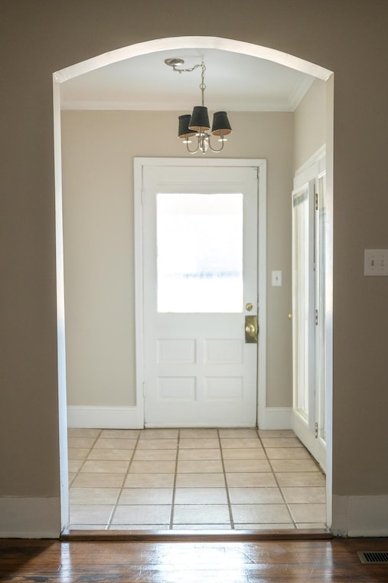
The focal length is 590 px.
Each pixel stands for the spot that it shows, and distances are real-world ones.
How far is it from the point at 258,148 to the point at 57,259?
250 cm

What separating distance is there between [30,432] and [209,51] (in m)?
2.43

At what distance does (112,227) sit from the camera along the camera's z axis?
475cm

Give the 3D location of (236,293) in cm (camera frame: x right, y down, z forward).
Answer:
(34, 1, 481)

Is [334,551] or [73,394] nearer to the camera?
[334,551]

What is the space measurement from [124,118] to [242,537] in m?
3.30

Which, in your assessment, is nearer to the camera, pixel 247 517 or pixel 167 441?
pixel 247 517

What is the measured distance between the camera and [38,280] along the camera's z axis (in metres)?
2.77

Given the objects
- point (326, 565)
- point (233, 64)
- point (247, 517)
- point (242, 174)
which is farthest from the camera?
point (242, 174)

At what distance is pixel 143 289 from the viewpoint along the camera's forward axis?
15.6 feet

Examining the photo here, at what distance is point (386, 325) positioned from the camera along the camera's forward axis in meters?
2.78

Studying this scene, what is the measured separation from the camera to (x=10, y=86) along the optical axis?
2730mm

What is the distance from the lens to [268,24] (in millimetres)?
2724

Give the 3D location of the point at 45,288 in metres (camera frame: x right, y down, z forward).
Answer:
(-0.70, -0.01, 2.77)

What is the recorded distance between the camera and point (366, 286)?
2771 mm

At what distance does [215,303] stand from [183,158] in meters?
1.20

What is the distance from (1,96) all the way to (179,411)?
9.62ft

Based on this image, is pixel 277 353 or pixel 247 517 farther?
pixel 277 353

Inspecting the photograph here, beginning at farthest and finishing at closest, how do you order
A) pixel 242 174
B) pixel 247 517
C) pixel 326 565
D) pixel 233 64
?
pixel 242 174, pixel 233 64, pixel 247 517, pixel 326 565

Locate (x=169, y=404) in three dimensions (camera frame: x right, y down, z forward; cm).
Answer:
(-20, 93, 484)

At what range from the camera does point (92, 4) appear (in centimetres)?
272

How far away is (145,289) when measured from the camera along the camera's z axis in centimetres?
478

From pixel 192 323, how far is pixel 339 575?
2.62m
